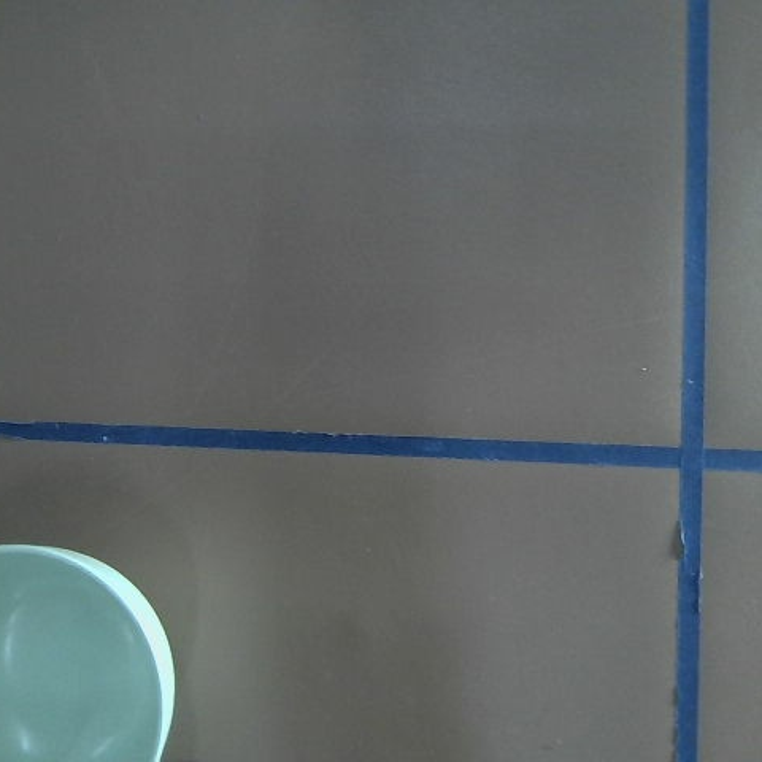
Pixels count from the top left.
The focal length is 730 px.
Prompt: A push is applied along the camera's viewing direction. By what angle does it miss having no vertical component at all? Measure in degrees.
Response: 84

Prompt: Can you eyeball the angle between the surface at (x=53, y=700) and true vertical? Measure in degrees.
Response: 87

